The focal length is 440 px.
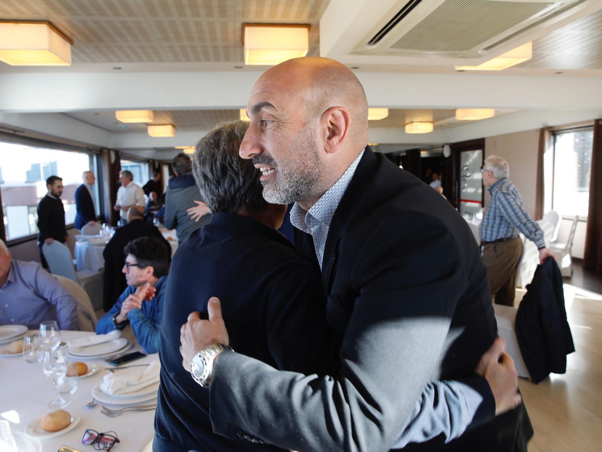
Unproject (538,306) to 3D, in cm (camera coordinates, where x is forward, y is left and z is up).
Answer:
(334, -182, -62)

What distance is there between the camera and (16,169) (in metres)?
7.96

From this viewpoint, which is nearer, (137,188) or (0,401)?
(0,401)

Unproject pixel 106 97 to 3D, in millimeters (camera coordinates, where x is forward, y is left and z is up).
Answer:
(5673, 2518, 1656)

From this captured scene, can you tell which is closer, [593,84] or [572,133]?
[593,84]

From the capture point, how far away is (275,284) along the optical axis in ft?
3.10

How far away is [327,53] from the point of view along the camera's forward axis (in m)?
3.54

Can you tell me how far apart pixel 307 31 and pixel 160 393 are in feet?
11.3

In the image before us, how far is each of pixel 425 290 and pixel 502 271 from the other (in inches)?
161

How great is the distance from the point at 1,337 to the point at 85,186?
6.57 metres

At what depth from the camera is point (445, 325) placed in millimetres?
738

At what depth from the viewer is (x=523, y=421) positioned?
3.46 feet

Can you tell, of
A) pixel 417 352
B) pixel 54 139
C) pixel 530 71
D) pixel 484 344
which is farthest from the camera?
pixel 54 139

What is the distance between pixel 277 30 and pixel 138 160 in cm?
1398

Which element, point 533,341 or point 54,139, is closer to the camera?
point 533,341

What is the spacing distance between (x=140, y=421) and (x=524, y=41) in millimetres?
3284

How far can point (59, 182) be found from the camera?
22.4 feet

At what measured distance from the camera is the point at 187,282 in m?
1.04

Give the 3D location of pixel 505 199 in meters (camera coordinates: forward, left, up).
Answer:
(4.17, -1.96, 0.25)

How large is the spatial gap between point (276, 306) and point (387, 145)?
46.9 feet

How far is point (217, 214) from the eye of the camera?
1.12m

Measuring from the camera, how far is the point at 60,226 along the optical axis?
6.65m

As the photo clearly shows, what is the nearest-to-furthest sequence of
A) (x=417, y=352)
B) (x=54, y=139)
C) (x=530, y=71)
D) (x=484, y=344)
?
(x=417, y=352) → (x=484, y=344) → (x=530, y=71) → (x=54, y=139)
